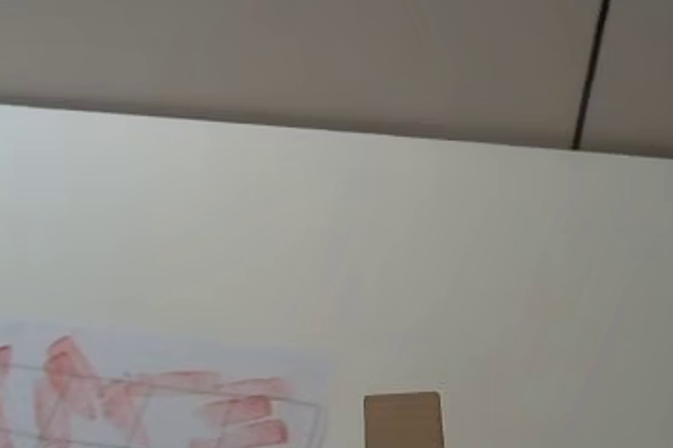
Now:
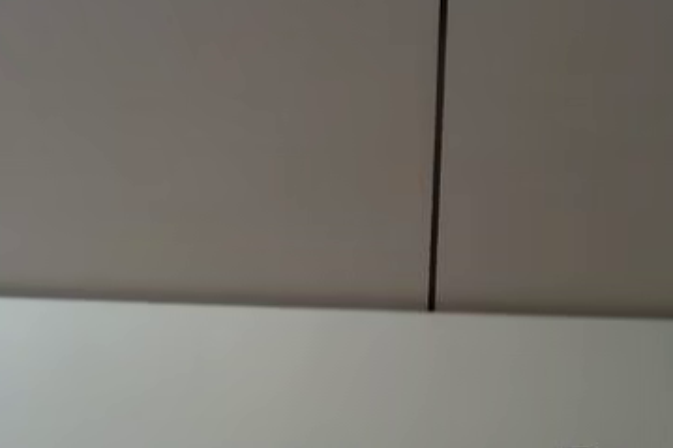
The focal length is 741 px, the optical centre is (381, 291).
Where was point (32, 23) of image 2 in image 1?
out of view
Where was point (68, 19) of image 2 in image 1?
out of view
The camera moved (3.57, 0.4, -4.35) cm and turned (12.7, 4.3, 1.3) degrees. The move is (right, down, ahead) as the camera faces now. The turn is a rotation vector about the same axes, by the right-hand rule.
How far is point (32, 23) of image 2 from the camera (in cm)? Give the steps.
In image 1: out of view, so can't triangulate
Depth ≈ 36.6 cm
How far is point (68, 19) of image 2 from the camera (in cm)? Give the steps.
In image 1: out of view, so can't triangulate
Depth ≈ 36.4 cm
